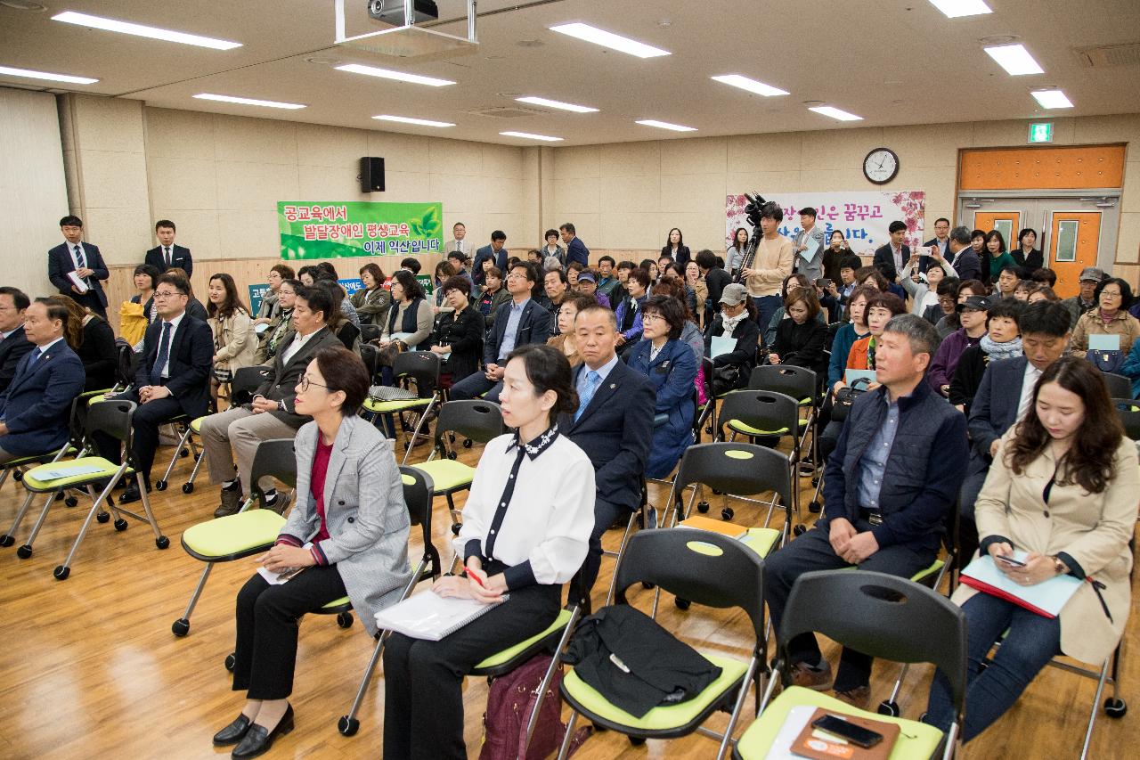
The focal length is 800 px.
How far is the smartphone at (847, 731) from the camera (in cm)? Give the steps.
Edge pixels: (816, 719), (878, 744)
Physical span across the view ~ 16.4 cm
Span in the image = sqrt((878 - 816)**2 + (744 - 719)**2) = 67 px
Distance from the camera = focal length * physical span / span in the image = 800 * 16.4 / 67 = 195.8 cm
